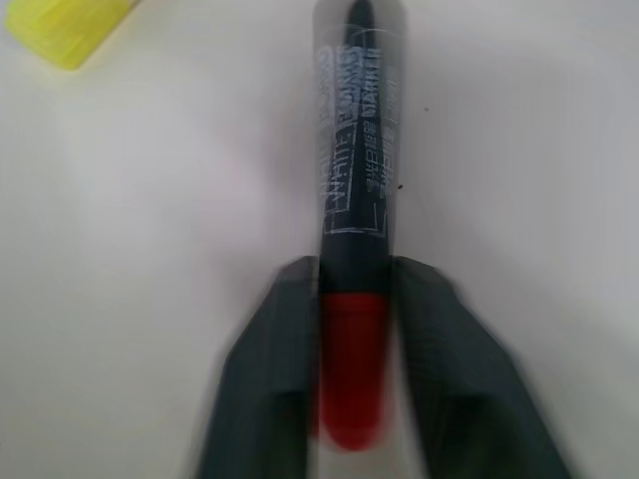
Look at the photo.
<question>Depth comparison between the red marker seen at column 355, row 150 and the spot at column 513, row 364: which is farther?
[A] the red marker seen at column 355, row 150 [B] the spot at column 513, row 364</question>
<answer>[A] the red marker seen at column 355, row 150</answer>
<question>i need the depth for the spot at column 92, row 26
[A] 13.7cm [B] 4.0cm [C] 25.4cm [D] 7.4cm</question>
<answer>[A] 13.7cm</answer>
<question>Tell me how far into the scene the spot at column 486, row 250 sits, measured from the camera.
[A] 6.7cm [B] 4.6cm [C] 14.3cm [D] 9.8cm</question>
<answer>[D] 9.8cm</answer>
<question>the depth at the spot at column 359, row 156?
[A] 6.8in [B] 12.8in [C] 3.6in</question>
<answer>[C] 3.6in</answer>
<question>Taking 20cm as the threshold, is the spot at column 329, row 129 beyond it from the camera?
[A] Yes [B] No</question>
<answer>[B] No</answer>
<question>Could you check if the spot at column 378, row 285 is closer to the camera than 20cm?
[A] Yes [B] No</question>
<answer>[A] Yes</answer>
